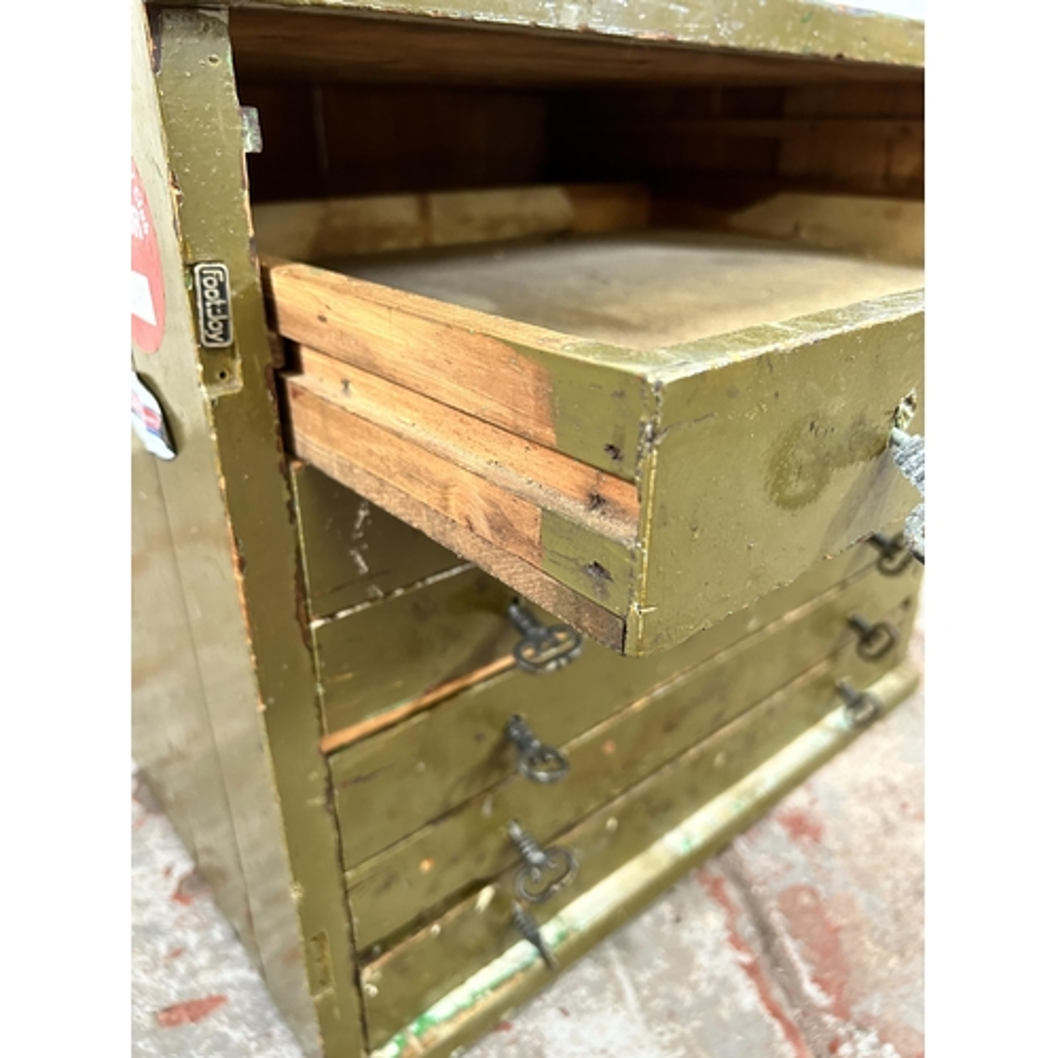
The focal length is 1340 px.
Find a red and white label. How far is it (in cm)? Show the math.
Position in the image: (147, 276)
Endpoints: (134, 161), (151, 352)
Size in the image = sqrt((151 - 134)**2 + (352 - 161)**2) = 192 px
Real size ~ 9.2 cm
Depth = focal length * real size / size in the image = 1340 * 9.2 / 192 = 64.2 cm
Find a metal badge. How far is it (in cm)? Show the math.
Position in the image: (212, 305)
Endpoints: (210, 263), (216, 348)
Size in the image = sqrt((216 - 210)**2 + (348 - 263)**2) = 85 px
Real size ~ 3.9 cm
Depth = focal length * real size / size in the image = 1340 * 3.9 / 85 = 61.5 cm
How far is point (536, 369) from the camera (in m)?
0.505
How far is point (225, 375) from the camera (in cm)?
62.9
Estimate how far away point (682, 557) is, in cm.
50.9
